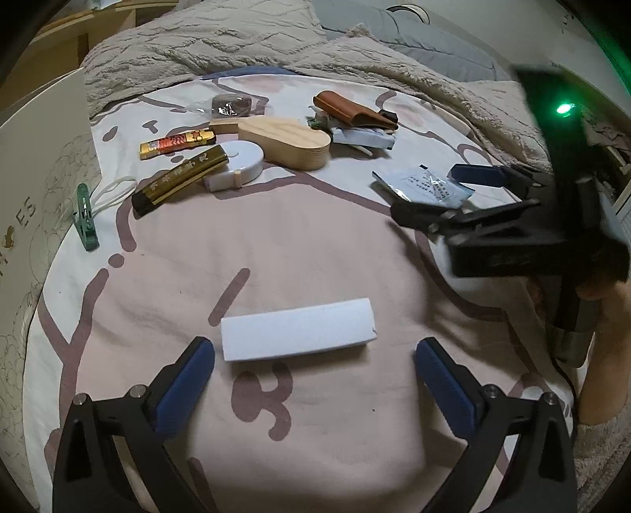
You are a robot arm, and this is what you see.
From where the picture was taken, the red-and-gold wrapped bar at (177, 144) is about 18 centimeters away.
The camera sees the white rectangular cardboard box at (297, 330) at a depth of 10 centimeters.
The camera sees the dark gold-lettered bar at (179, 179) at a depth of 14 centimeters.
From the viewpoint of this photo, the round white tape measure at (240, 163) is 16 centimeters away.
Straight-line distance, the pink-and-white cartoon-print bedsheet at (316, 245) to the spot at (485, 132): 42 centimeters.
